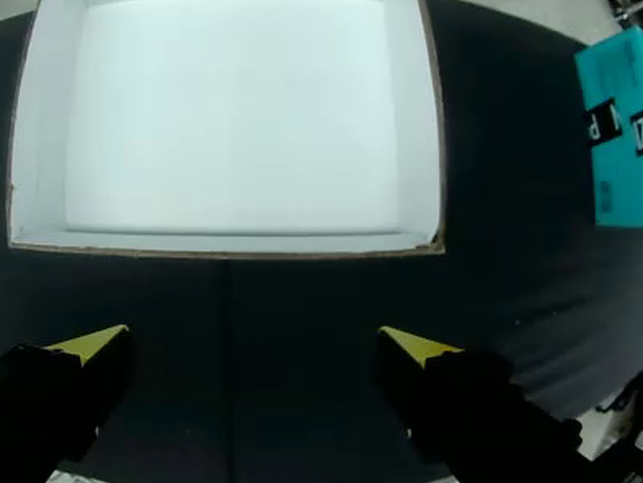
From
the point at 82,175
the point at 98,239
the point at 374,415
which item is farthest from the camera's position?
the point at 374,415

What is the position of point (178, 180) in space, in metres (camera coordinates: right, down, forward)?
(-0.144, -0.061, 0.324)

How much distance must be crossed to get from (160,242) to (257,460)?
0.308 metres

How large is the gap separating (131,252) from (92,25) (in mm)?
290

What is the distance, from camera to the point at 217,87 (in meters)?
0.320

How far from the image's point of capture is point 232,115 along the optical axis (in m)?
0.326

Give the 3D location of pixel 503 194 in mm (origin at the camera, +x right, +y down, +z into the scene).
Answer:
(236, -52, 396)

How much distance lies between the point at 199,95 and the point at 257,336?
0.867 feet

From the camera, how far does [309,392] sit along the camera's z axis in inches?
14.81

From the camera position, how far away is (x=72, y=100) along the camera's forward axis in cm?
28.9

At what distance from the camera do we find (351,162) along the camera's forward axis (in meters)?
0.354

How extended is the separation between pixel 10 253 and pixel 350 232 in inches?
16.14

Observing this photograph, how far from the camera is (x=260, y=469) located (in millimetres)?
380

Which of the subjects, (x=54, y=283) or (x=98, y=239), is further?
(x=54, y=283)

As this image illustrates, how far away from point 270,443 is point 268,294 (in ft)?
0.655

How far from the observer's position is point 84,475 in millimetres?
339

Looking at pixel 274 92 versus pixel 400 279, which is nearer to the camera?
pixel 274 92

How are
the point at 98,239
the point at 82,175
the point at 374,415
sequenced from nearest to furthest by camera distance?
the point at 98,239
the point at 82,175
the point at 374,415

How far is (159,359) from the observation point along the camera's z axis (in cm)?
34.1

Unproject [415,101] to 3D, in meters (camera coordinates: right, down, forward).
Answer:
(0.093, -0.128, 0.300)

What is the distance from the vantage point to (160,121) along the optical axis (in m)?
0.313

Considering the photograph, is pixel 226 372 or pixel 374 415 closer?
pixel 226 372

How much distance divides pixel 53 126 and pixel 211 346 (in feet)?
0.968
